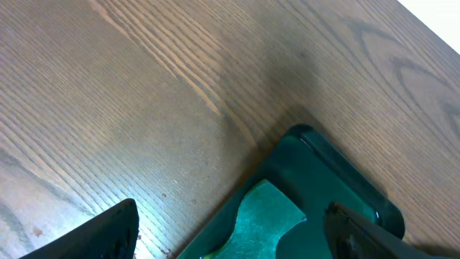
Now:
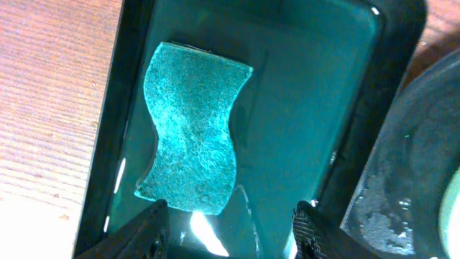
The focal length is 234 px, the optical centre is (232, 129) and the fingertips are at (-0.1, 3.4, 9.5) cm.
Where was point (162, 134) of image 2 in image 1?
[239, 230]
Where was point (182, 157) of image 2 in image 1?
[248, 251]
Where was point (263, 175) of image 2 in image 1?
out of view
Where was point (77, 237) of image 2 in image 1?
out of view
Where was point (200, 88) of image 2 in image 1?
[277, 214]
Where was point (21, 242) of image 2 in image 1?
out of view
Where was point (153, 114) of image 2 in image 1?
[240, 215]
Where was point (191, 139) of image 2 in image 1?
[259, 243]
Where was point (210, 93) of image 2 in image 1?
[280, 220]
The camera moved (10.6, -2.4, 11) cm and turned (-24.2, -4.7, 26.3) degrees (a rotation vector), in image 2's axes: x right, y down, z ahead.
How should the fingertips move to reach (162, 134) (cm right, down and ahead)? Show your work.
Match in image 1: (239, 230)
Lens distortion: small
Corrected for the turn = (239, 230) rotated by (24.2, 4.7, -26.3) degrees = (276, 113)
Parallax in x = 276 - 162 = 114 px
Pixels from centre = 276 - 232 = 44 px
Depth = (focal length * move right - pixels from centre * move ahead) / parallax = (234 * 10.6 - 44 * 11) / 114 = (2480.4 - 484) / 114 = 1996.4 / 114 = 17.5 cm
Right of the camera = (x - centre x) * depth / focal length = (162 - 232) * 17.5 / 234 = -5.2 cm
Down from the camera = (y - centre y) * depth / focal length = (134 - 129) * 17.5 / 234 = 0.4 cm
From the fingertips = (right, down, depth) - fingertips = (-5.2, 0.4, 17.5) - (-0.1, 3.4, 9.5) = (-5.1, -3.0, 8.0) cm
Would the fingertips close on that exact spot? no
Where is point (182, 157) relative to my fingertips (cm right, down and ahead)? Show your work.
Match in image 1: (248, 251)
Lens distortion: small
Corrected for the turn = (248, 251) rotated by (24.2, 4.7, -26.3) degrees = (291, 125)
Parallax in x = 291 - 182 = 109 px
Pixels from centre = 291 - 232 = 59 px
Depth = (focal length * move right - pixels from centre * move ahead) / parallax = (234 * 10.6 - 59 * 11) / 109 = (2480.4 - 649) / 109 = 1831.4 / 109 = 16.8 cm
Right of the camera = (x - centre x) * depth / focal length = (182 - 232) * 16.8 / 234 = -3.6 cm
Down from the camera = (y - centre y) * depth / focal length = (157 - 129) * 16.8 / 234 = 2.0 cm
From the fingertips = (right, down, depth) - fingertips = (-3.6, 2.0, 16.8) - (-0.1, 3.4, 9.5) = (-3.5, -1.4, 7.3) cm
Would the fingertips close on that exact spot? no
